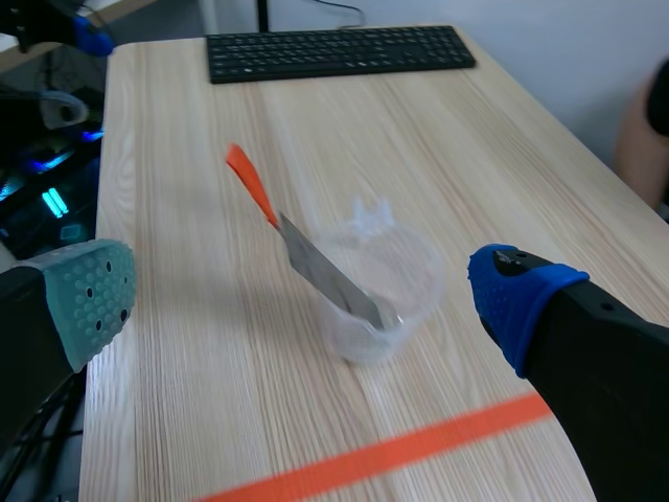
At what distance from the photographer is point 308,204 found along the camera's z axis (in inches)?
17.31

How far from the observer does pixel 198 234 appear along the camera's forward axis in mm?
402

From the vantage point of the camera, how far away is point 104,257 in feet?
0.31

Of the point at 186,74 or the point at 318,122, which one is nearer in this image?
the point at 318,122

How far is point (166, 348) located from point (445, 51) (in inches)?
23.63

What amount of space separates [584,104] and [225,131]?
65.8cm

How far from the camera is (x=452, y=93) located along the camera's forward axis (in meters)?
0.60

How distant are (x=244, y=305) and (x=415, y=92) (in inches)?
16.29

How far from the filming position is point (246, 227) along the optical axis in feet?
1.35

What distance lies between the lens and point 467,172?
494mm

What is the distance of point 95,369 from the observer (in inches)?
12.33

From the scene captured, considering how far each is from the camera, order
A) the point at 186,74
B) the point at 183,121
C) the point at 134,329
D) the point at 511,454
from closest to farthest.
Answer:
the point at 511,454, the point at 134,329, the point at 183,121, the point at 186,74

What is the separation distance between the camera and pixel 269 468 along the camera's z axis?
0.28 m

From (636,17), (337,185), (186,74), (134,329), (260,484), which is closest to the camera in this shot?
(260,484)

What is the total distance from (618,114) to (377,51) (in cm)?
46.9

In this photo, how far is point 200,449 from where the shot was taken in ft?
0.93

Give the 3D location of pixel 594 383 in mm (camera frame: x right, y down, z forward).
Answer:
(46, 24, 73)

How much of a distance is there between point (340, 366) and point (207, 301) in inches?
5.07

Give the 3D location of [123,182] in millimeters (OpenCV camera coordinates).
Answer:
(-234, -72, 438)

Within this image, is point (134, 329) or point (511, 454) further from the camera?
point (134, 329)

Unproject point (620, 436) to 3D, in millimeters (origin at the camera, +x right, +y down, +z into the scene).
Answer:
(47, 32, 68)

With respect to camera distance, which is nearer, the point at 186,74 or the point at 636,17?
the point at 186,74

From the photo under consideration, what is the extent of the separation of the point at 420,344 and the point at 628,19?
0.67 meters
